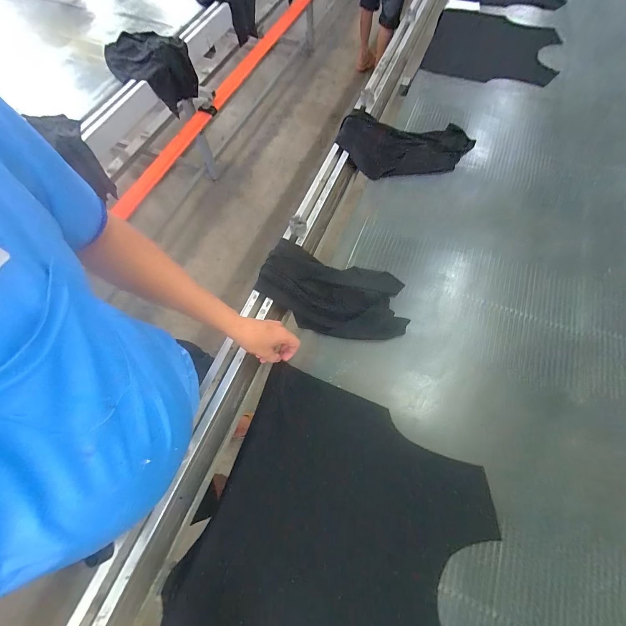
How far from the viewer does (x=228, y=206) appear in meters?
1.734

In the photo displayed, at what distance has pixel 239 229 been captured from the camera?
1.672 metres

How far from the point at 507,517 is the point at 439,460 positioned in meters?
0.133

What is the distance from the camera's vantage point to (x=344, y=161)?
0.797 metres

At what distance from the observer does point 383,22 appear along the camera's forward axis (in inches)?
81.68

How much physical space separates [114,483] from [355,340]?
0.440 meters

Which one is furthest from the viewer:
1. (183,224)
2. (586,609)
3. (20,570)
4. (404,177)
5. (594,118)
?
(183,224)

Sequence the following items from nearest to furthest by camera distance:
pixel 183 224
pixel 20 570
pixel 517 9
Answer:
pixel 20 570 → pixel 517 9 → pixel 183 224

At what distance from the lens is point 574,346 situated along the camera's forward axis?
0.611 m

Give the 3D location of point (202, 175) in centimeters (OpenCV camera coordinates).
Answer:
(-65.4, -81.5, 172.6)

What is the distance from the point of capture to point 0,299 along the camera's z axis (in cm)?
17.2

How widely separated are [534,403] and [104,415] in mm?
696

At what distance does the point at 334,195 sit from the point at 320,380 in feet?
1.553

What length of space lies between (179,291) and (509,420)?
62.7cm

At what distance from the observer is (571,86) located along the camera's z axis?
1.064m

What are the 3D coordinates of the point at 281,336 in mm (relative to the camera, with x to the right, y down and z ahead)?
(-57, 43, 524)

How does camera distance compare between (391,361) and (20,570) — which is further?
(391,361)

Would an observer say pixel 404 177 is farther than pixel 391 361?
Yes

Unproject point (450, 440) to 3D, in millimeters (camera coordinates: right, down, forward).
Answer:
(247, 231, 526)

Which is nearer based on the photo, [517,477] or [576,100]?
[517,477]

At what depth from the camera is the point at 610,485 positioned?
20.11 inches

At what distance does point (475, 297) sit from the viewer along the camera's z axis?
64.8cm

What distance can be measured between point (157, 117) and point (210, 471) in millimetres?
1999
